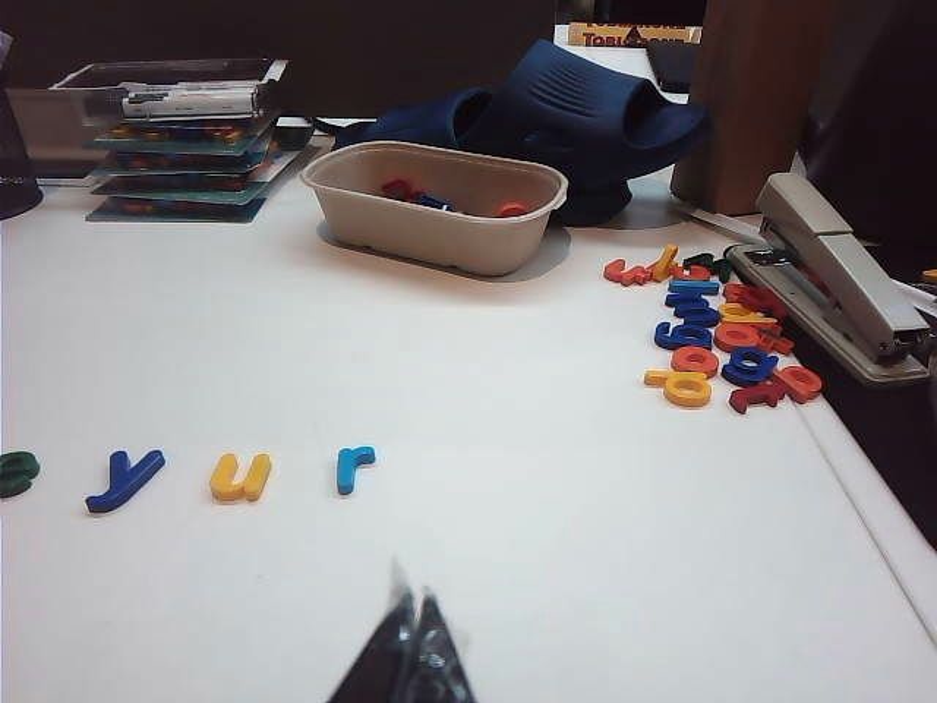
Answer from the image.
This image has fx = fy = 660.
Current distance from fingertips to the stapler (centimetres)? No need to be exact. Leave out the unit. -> 36
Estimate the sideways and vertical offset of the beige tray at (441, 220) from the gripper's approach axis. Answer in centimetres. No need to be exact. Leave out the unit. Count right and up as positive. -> [-2, -7]
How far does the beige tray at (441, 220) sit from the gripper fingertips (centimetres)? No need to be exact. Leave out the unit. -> 35
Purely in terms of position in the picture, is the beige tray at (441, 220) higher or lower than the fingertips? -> higher
